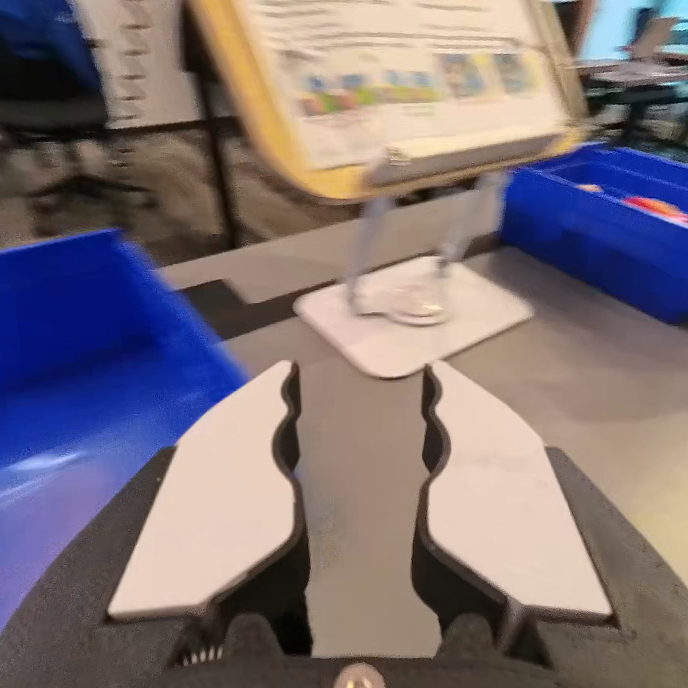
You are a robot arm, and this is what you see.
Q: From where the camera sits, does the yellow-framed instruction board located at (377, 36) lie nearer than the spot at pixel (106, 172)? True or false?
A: True
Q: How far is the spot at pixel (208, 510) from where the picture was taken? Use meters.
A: Maybe 0.074 meters.
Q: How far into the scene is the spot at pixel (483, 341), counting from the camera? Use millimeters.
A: The spot at pixel (483, 341) sits about 431 millimeters away.
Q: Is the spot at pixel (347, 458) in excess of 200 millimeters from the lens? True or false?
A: True
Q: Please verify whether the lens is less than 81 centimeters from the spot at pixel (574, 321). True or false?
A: True
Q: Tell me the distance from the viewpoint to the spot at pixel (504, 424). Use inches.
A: Maybe 3.7 inches.
